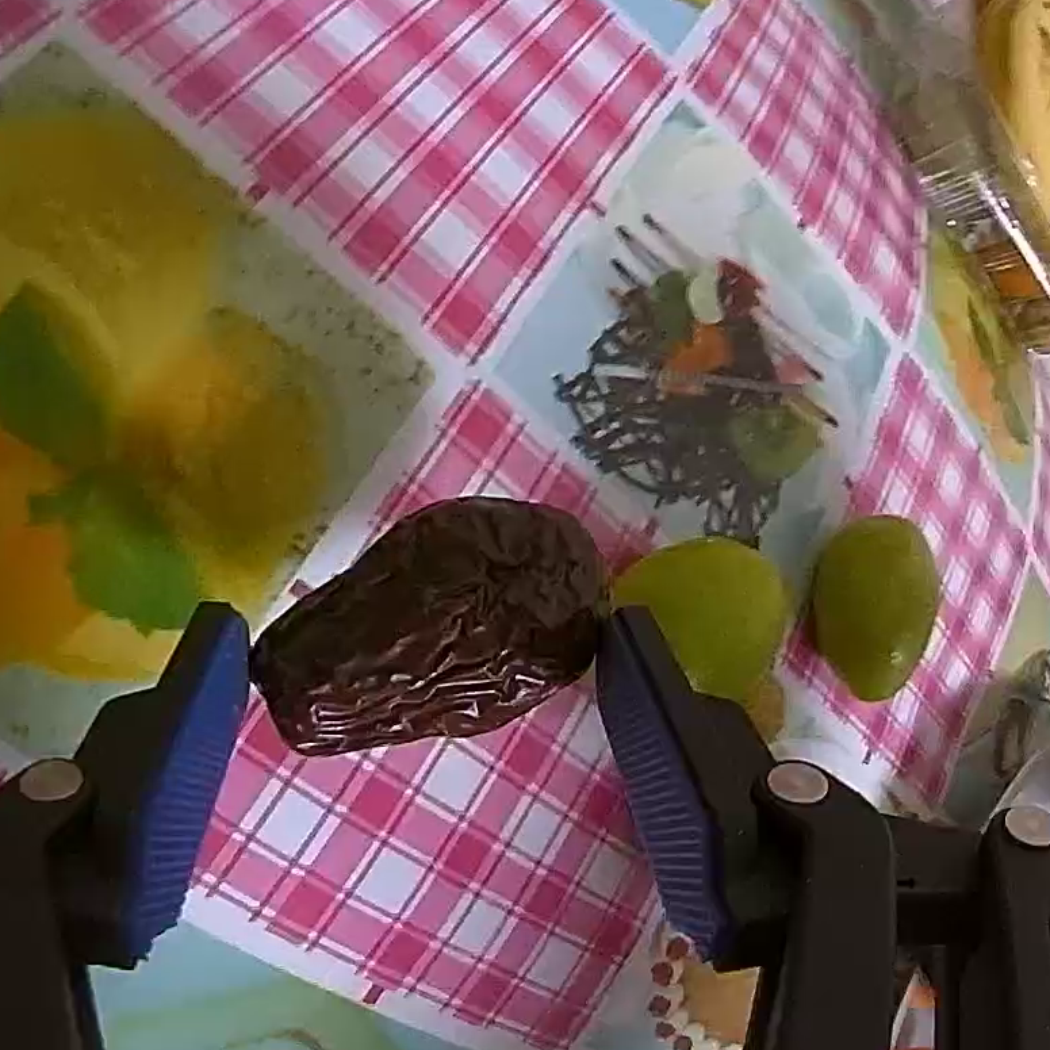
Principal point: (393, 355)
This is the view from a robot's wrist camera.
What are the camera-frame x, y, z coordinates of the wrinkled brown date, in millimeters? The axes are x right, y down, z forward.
(8, 31, 118)

